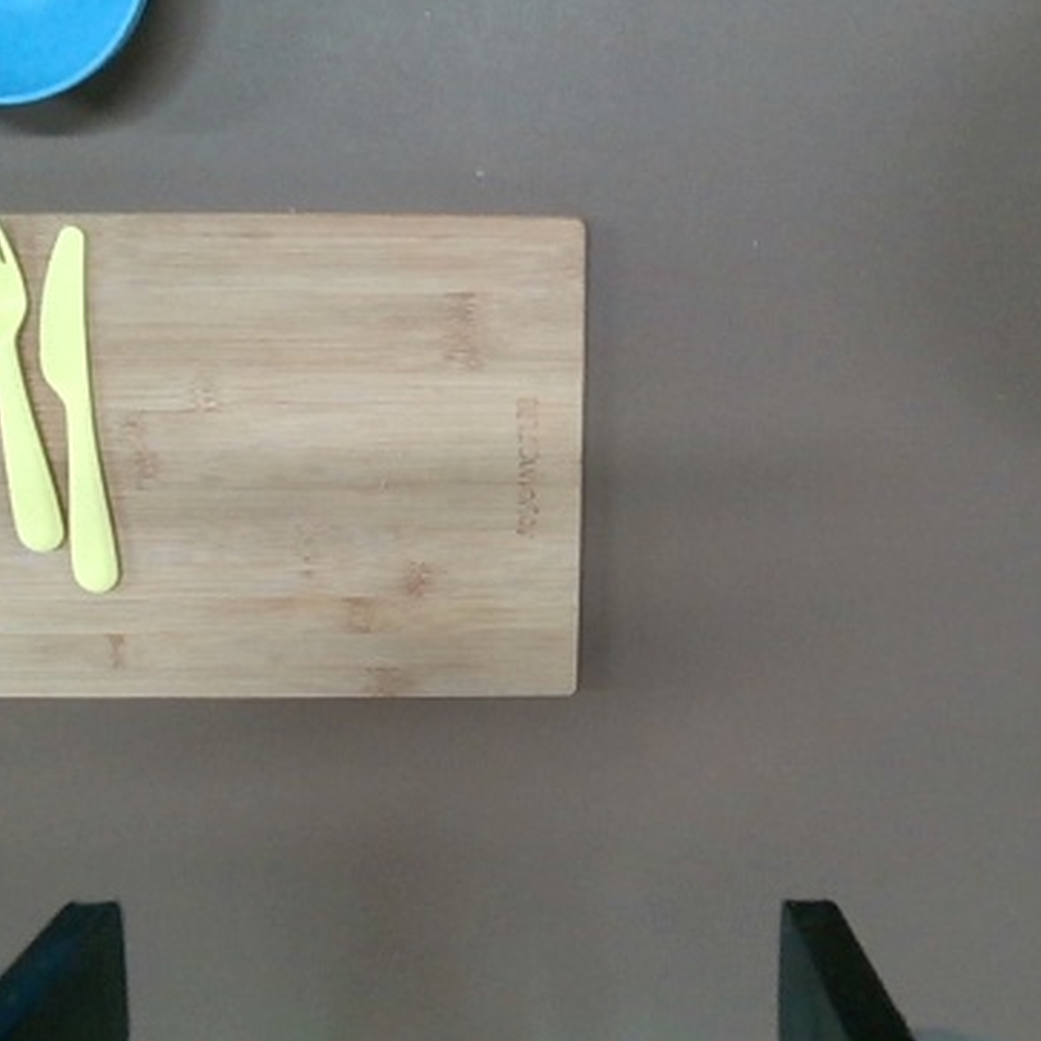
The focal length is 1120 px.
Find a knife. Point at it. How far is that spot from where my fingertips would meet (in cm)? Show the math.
Where the fingertips would meet: at (455, 925), depth ~ 16.4 cm
Knife: at (61, 314), depth ~ 50.9 cm
Ahead = object depth - fingertip depth = 50.9 - 16.4 = 34.5 cm
Right of the fingertips ~ -20.3 cm
Down from the fingertips ~ -15.0 cm
Distance = sqrt(ahead**2 + right**2 + down**2) = sqrt(34.5**2 + (-20.3)**2 + (-15.0)**2) = 42.7 cm
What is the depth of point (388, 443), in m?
0.533
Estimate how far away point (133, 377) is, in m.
0.520
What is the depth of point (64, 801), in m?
0.590
